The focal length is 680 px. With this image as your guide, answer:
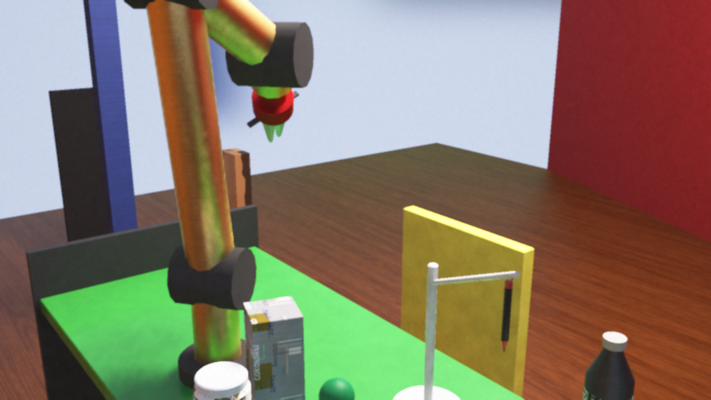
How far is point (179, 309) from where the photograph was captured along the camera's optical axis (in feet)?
4.67

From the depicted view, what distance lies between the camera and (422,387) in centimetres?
111.5

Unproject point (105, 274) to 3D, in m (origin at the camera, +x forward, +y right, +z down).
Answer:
(1.544, -0.566, 0.168)

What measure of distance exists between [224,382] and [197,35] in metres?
0.47

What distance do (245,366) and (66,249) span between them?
22.90 inches

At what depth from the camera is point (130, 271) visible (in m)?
1.58

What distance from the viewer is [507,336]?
33.63 inches

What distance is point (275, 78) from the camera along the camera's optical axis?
106.8cm

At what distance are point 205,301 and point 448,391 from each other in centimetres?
41.9

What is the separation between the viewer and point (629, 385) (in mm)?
898

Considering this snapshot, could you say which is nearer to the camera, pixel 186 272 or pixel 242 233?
pixel 186 272

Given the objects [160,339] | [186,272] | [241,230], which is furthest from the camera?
[241,230]

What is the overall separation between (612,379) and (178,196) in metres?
0.67

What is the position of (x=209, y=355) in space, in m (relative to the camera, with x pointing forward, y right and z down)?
(1.133, -0.242, 0.257)

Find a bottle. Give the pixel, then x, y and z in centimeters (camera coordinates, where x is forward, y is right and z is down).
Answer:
(609,371), at (89.8, 33.4, 22.6)

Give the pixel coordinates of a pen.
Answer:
(506, 313)

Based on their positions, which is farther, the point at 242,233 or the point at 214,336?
the point at 242,233

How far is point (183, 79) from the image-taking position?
37.66 inches

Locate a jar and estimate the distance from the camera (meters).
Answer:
[222, 382], 0.884 meters

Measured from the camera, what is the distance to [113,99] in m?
2.66
